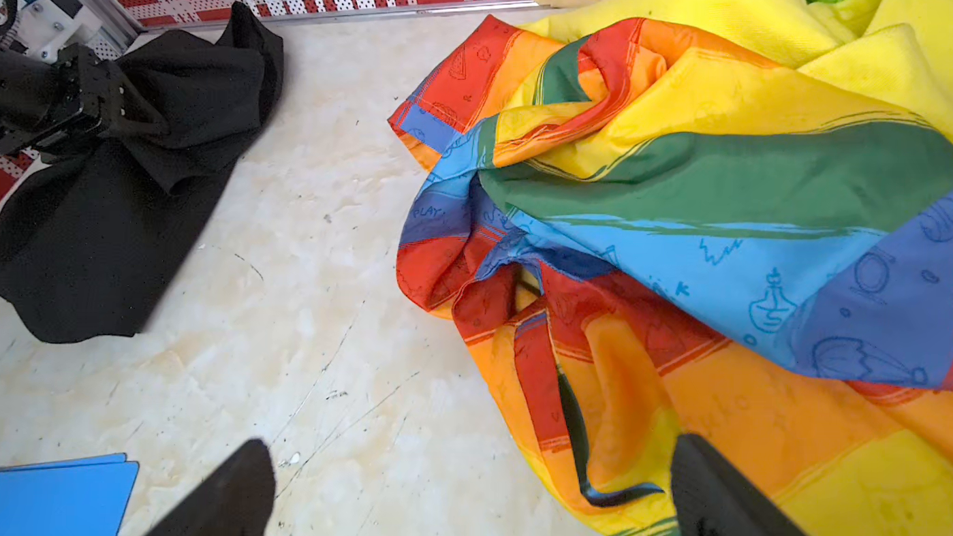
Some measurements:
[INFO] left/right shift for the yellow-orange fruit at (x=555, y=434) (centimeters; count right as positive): no yellow-orange fruit visible
